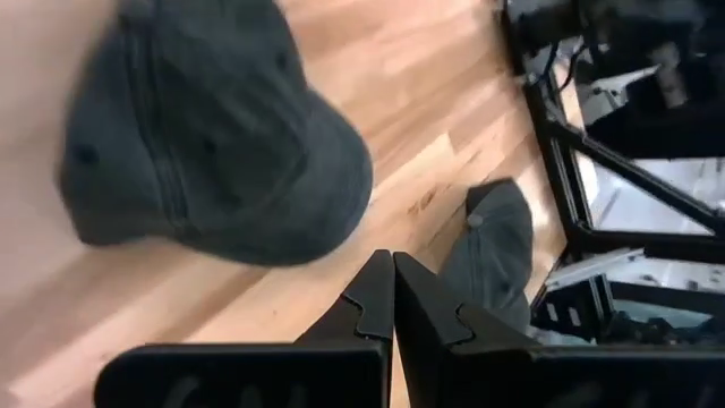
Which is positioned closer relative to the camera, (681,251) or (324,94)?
(324,94)

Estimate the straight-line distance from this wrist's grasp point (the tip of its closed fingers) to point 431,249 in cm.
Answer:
36.1

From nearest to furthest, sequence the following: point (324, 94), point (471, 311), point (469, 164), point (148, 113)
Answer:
point (471, 311), point (148, 113), point (324, 94), point (469, 164)

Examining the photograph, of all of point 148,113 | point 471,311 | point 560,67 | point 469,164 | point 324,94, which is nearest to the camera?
point 471,311

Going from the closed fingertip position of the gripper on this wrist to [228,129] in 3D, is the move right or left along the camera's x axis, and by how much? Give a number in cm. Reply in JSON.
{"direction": "left", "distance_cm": 9.4}

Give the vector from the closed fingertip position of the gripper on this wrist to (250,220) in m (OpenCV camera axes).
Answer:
(-0.089, -0.010, 0.144)

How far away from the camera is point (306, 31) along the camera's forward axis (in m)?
0.353

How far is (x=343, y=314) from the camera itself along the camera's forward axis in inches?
2.66

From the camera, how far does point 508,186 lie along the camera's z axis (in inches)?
17.18

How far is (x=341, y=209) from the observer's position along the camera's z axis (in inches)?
12.06

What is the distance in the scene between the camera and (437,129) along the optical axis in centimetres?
48.2

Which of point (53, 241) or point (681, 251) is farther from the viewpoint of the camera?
point (681, 251)

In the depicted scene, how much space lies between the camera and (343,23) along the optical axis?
384 mm

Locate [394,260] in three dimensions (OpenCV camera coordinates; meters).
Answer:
(0.008, 0.014, 0.098)

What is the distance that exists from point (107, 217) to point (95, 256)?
0.034 metres

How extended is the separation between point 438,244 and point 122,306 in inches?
13.57

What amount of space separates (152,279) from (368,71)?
11.51 inches

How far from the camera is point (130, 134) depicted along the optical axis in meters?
0.207

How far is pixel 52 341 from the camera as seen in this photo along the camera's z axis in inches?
8.64

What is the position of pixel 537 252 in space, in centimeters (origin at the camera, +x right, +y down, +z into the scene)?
(30.8, 8.0, 65.3)

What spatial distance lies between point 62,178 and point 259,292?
0.158 metres

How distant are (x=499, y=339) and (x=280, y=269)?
0.930 feet

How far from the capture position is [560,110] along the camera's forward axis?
0.641m

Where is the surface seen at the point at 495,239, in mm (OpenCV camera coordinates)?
(139, 35, 390)

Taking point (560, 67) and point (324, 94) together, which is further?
point (560, 67)

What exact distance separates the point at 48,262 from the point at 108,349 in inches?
2.63

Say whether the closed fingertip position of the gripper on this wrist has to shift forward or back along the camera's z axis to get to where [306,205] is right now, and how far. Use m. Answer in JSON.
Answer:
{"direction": "forward", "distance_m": 0.171}
